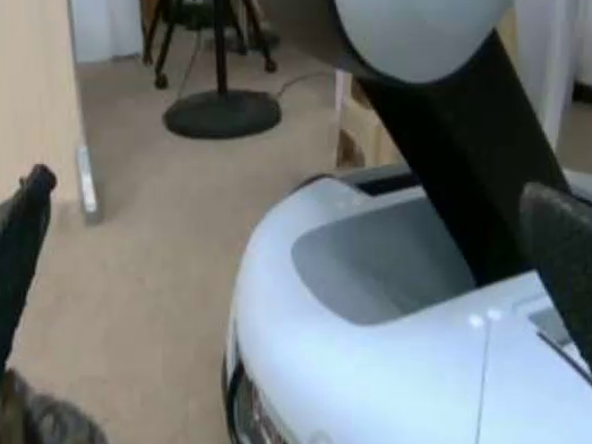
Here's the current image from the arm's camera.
(1) Determine the distance from the spot at (123, 66) to the spot at (502, 199).
[a] 2.435 meters
[b] 5.214 meters
[c] 3.563 meters
[d] 7.631 meters
Solution: [a]
(2) What is the distance between the camera and the spot at (123, 66)?
[a] 5.723 meters
[b] 12.470 meters
[c] 27.172 meters
[d] 2.626 meters
Solution: [d]
(3) Between the spot at (297, 180) and the spot at (497, 223), which is at greater depth?
[a] the spot at (297, 180)
[b] the spot at (497, 223)
Solution: [a]
(4) depth of the spot at (345, 32)
[a] 0.760 meters
[b] 0.380 meters
Solution: [b]
(5) Could you check which is nearer to the camera, the spot at (76, 285) or the spot at (502, 199)?
[a] the spot at (76, 285)
[b] the spot at (502, 199)
Solution: [b]
